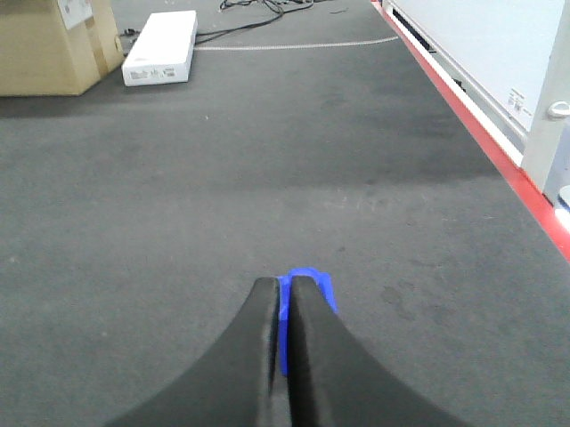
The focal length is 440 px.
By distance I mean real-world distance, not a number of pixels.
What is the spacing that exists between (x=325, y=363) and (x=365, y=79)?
3.109 ft

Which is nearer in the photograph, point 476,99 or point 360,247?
point 360,247

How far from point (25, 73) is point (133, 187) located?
1.693 ft

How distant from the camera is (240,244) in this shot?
511 mm

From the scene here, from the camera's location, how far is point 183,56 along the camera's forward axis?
101.8 centimetres

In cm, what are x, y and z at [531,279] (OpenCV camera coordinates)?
(24.3, 8.0, 44.2)

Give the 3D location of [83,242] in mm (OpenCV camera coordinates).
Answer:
(-241, 51, 526)

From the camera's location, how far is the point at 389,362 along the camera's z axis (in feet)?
1.217

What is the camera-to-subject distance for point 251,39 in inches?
51.55

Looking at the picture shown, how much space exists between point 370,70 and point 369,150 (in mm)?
395

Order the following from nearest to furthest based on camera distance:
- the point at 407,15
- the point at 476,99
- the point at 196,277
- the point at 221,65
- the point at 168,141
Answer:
the point at 196,277
the point at 168,141
the point at 476,99
the point at 221,65
the point at 407,15

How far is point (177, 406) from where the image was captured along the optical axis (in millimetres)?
65

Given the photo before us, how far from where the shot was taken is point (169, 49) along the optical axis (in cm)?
106.4

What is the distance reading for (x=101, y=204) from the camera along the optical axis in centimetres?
59.5

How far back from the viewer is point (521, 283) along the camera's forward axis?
0.439 metres

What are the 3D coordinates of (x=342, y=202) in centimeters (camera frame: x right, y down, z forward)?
(7.3, 0.4, 57.3)

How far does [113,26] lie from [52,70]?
24.3 cm

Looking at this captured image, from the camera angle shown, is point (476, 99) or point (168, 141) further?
point (476, 99)

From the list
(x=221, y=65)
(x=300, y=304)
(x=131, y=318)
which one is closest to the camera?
(x=300, y=304)

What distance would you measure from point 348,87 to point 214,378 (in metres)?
0.907

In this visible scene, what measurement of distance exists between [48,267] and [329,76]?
0.712 m

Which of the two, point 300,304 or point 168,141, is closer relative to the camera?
point 300,304

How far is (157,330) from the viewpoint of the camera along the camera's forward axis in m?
0.411
